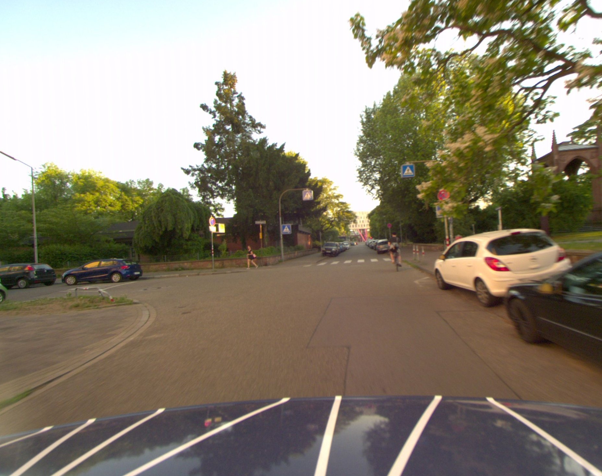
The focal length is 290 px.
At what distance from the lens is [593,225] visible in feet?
92.1

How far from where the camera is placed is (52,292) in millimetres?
17001

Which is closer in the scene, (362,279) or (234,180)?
(362,279)

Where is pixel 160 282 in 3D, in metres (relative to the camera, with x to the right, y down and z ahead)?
(-7.71, 2.54, 17.72)

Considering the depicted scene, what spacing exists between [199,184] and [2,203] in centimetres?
5450

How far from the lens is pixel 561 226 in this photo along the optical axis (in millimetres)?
23629

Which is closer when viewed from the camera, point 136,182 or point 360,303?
point 360,303

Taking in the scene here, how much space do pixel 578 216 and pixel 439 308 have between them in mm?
27851

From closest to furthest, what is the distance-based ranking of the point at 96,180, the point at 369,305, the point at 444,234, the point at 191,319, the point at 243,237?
the point at 369,305 → the point at 191,319 → the point at 444,234 → the point at 243,237 → the point at 96,180

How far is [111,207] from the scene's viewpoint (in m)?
56.4

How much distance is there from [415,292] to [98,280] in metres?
18.1

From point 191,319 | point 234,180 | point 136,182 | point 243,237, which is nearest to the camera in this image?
point 191,319

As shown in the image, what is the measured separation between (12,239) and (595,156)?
57.9 m

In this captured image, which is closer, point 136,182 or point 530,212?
point 530,212

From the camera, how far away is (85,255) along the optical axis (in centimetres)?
2748

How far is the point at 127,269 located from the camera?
1891 cm

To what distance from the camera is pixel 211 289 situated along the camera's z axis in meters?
13.2

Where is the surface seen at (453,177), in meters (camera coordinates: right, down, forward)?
(4.70, -1.86, 8.58)

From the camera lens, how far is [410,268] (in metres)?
15.2

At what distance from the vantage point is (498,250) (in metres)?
5.22

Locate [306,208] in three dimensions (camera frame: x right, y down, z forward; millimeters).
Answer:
(871, -3513, 36023)

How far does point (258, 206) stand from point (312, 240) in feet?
97.4

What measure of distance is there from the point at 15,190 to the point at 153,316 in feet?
276
